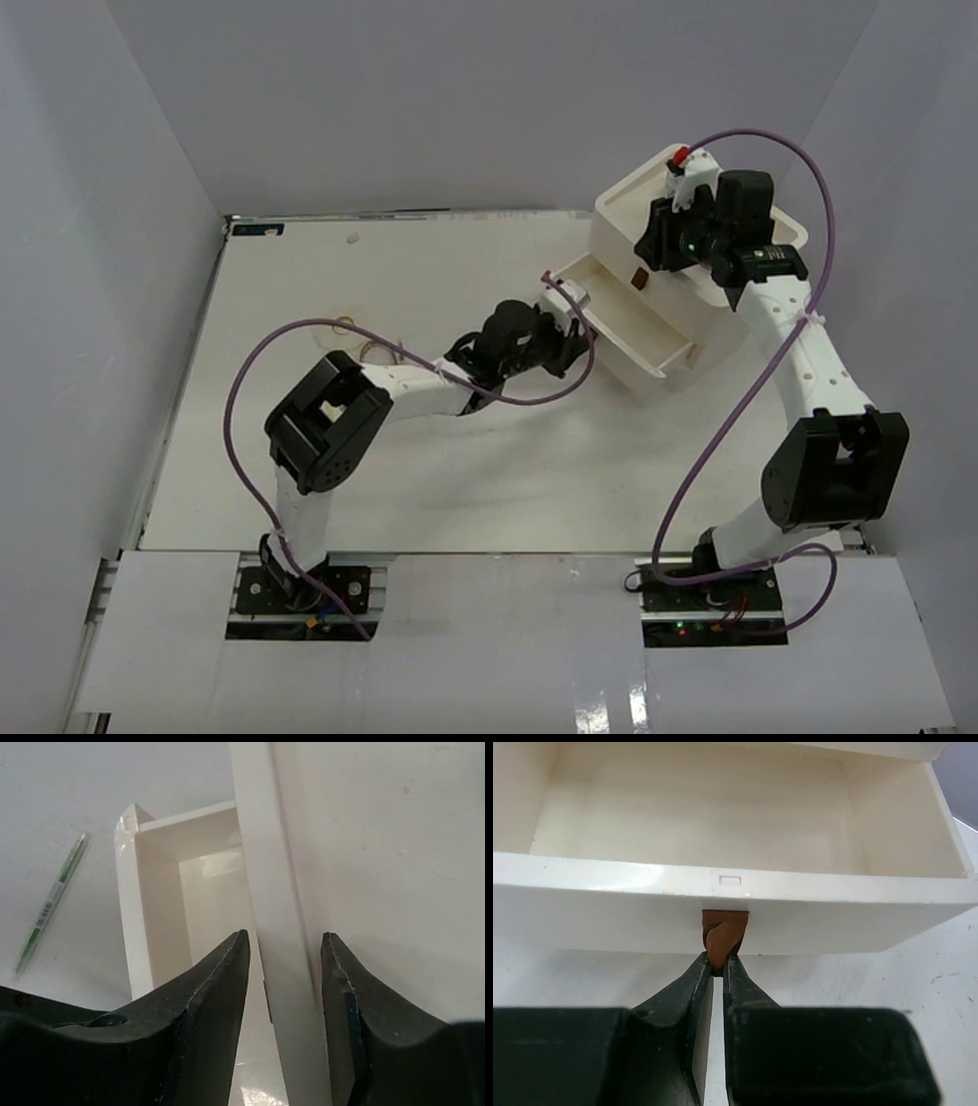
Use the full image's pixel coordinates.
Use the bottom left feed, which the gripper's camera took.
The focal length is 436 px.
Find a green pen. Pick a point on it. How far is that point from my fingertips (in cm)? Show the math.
Where the fingertips would meet: pixel (284, 942), depth ≈ 14.9 cm
Green pen: pixel (51, 904), depth ≈ 41.9 cm
Ahead = object depth − fingertip depth = 41.9 − 14.9 = 27.0 cm
Right of the fingertips ≈ -23.8 cm
Down from the fingertips ≈ -0.6 cm
Total distance = √(ahead² + right² + down²) = √(27.0² + (-23.8)² + (-0.6)²) = 36.0 cm
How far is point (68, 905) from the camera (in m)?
0.417
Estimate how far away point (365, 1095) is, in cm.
5.5
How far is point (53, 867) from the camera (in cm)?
42.6
